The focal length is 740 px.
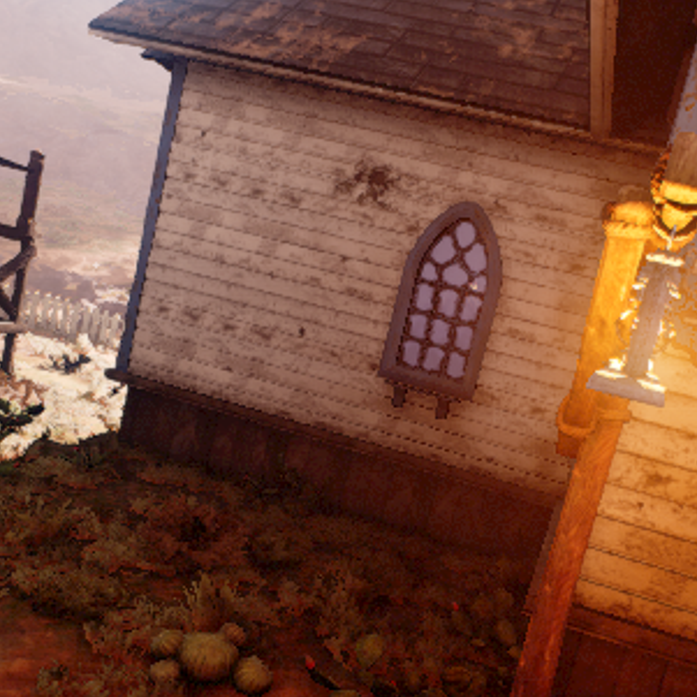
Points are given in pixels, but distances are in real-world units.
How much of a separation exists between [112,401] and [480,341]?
22.9 feet

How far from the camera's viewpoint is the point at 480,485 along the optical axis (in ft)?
27.9

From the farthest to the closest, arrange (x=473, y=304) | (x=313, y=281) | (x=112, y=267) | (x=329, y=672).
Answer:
(x=112, y=267) → (x=473, y=304) → (x=313, y=281) → (x=329, y=672)

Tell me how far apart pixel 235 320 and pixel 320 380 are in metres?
1.35

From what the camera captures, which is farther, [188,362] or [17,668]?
[188,362]

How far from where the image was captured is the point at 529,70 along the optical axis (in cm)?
881

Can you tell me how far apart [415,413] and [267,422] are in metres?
1.88

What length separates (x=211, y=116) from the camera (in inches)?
391

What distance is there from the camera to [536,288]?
852cm

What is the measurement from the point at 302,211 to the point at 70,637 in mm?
5988

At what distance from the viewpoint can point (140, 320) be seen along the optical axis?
10148mm

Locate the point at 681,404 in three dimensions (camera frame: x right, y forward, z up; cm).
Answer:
(205, 429, -34)

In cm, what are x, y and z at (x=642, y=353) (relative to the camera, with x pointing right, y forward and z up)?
(81, 196, -1)

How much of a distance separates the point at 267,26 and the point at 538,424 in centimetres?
579

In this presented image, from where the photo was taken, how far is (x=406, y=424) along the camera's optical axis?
894cm

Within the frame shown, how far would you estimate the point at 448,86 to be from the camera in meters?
8.57

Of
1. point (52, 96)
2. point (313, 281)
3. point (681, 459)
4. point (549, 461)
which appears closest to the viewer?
point (681, 459)

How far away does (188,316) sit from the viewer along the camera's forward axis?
9927mm

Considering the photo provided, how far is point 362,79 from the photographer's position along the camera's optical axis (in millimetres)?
8729

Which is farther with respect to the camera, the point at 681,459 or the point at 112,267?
the point at 112,267

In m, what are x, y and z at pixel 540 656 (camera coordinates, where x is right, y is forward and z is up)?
(0.94, 3.38, -1.51)

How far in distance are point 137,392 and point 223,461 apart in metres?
1.49

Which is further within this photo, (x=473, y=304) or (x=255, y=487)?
(x=473, y=304)
